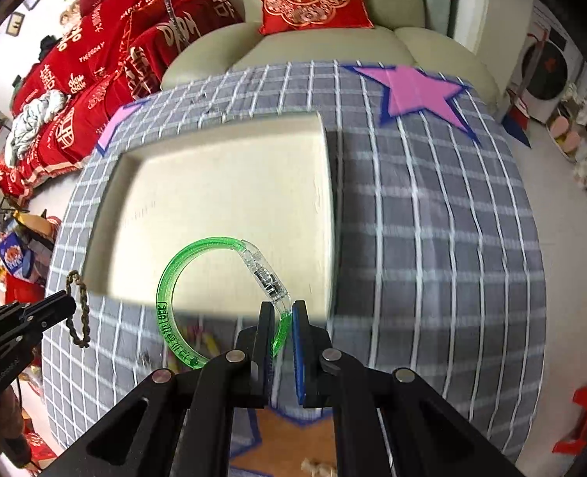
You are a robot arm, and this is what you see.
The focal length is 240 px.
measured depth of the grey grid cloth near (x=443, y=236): 8.0 in
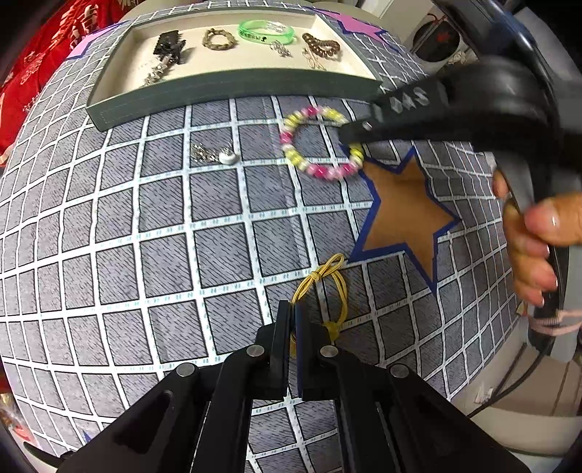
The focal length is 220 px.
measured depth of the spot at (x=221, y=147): 5.2 in
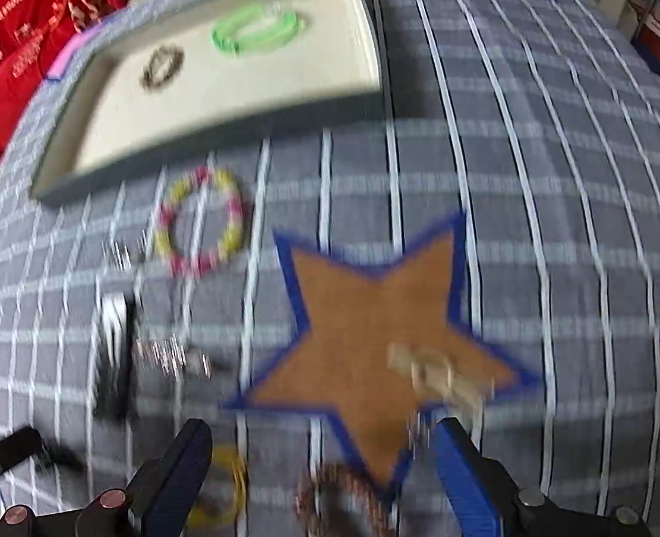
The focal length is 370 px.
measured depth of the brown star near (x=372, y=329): 7.0 in
